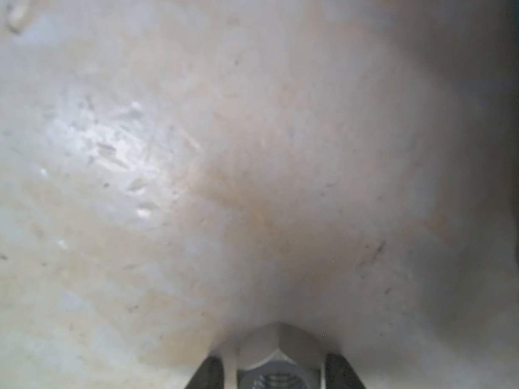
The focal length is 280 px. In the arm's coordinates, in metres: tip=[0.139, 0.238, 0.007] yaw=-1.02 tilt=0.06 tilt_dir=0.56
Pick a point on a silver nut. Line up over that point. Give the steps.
Silver nut: at (273, 387)
Spot straight below the gripper: (277, 362)
Gap right in the picture ~ -0.002 m
Gap up in the picture ~ -0.003 m
Picture right, in the arm's axes = (cos(yaw), sin(yaw)) = (cos(-1.02), sin(-1.02)) = (0.523, -0.852)
Picture up, in the arm's axes = (-sin(yaw), cos(yaw)) = (0.852, 0.523)
Move = gap right * picture right + gap up * picture up = -0.002 * (0.523, -0.852) + (-0.003) * (0.852, 0.523) = (-0.004, 0.000) m
Target = tip + move = (0.139, 0.238) + (-0.004, 0.000) = (0.135, 0.238) m
Distance to move = sqrt((-0.004)**2 + 0.000**2) = 0.004 m
Lined up already (within 0.02 m)? 0.004 < 0.02, so yes
